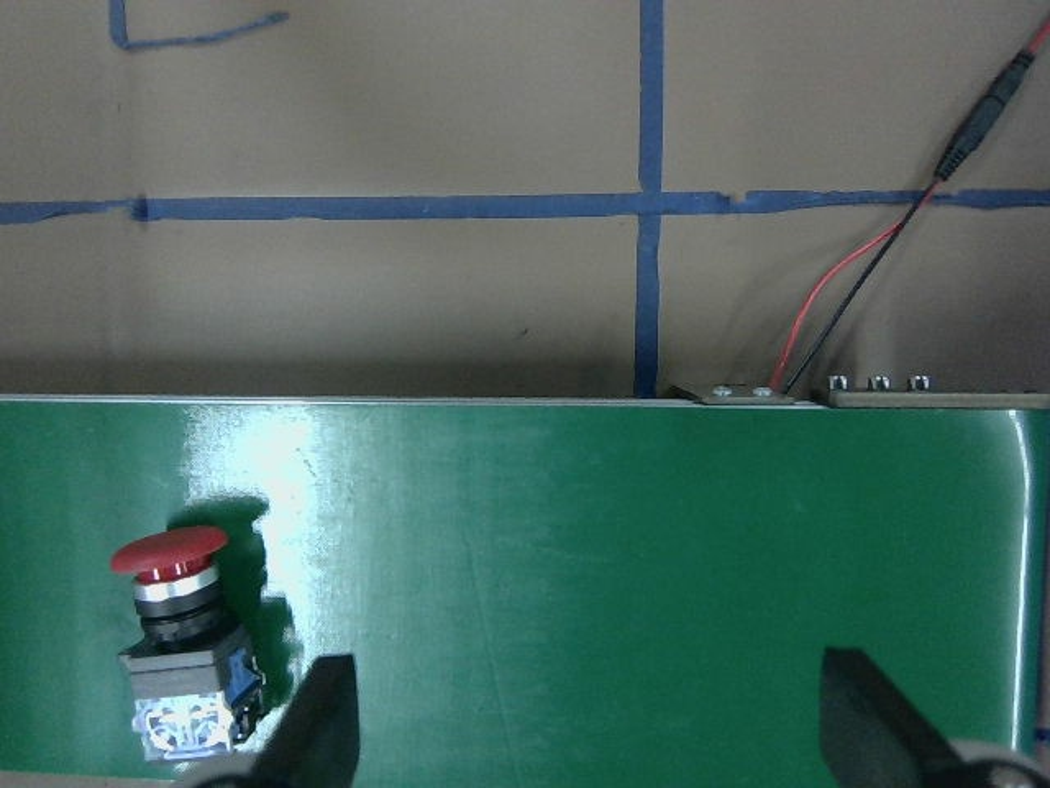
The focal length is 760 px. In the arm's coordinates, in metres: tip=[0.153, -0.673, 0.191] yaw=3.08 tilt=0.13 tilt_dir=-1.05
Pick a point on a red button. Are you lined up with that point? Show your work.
Red button: at (166, 557)
Where the gripper would land: (585, 548)
Error right in the picture ≈ -0.151 m
Error up in the picture ≈ 0.001 m
Picture right, in the arm's axes = (cos(yaw), sin(yaw)) = (cos(3.08), sin(3.08)) = (-0.998, 0.062)
Picture up, in the arm's axes = (-sin(yaw), cos(yaw)) = (-0.062, -0.998)
Move = error right × picture right + error up × picture up = -0.151 × (-0.998, 0.062) + 0.001 × (-0.062, -0.998) = (0.151, -0.010) m
Target = tip + move = (0.153, -0.673) + (0.151, -0.010) = (0.304, -0.683) m
Length of the move = √(0.151² + (-0.010)²) = 0.151 m
Lined up (within 0.02 m)? 0.151 ≥ 0.02, so no
